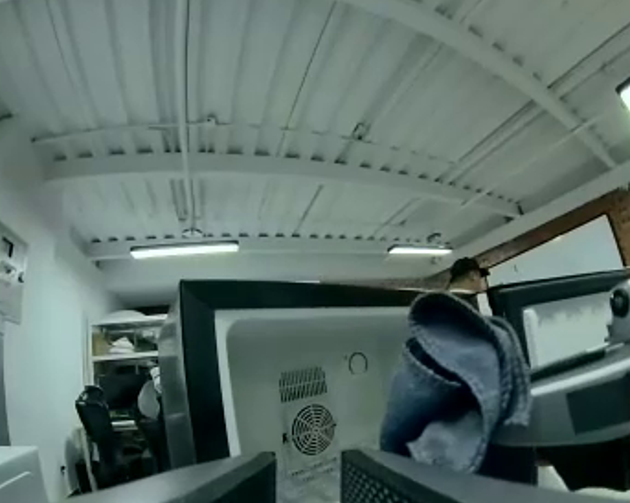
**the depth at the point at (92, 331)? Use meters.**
2.691 m.

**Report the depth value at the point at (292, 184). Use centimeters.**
287.2 cm.

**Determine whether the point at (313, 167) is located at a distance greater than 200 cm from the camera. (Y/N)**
Y.

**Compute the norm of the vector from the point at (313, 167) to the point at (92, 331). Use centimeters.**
312.2 cm.

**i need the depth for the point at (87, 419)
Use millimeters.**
1663 mm.

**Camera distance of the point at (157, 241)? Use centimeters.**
333.6 cm.

